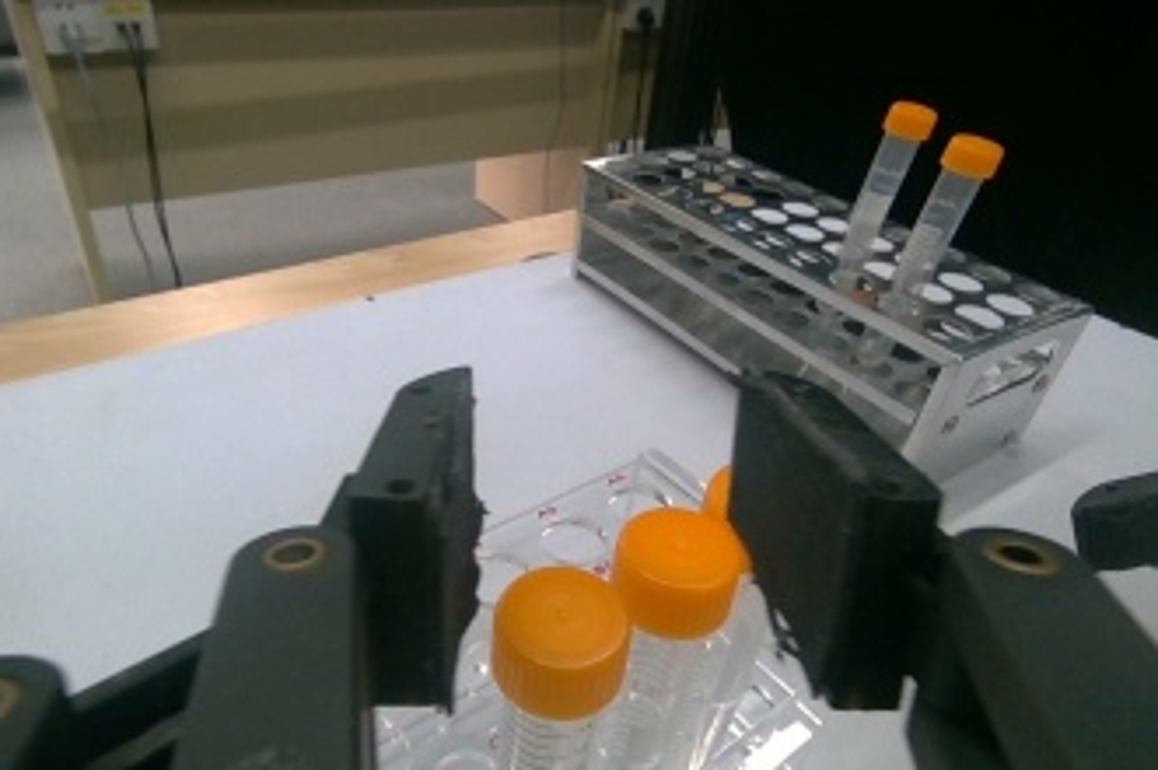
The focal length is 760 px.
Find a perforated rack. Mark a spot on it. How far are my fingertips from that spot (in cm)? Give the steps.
Where the fingertips would meet: pixel (595, 433), depth: about 11.2 cm
Perforated rack: pixel (711, 236), depth: about 37.2 cm
Forward = object depth - fingertip depth = 37.2 - 11.2 = 26.0 cm
Right of the fingertips: about 8.0 cm
Down from the fingertips: about -9.2 cm
Total distance = sqrt(forward^2 + right^2 + down^2) = sqrt(26.0^2 + 8.0^2 + (-9.2)^2) = 28.7 cm
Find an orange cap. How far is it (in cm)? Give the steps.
Pixel: (561, 624)
Edges: (561, 568), (561, 719)
Span in the image = 719 - 568 = 151 px
Physical span: about 2.2 cm
Depth = focal length * physical span / span in the image = 760 * 2.2 / 151 = 11.1 cm
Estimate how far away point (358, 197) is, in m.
2.470
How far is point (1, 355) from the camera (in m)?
0.407
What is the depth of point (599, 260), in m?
0.455
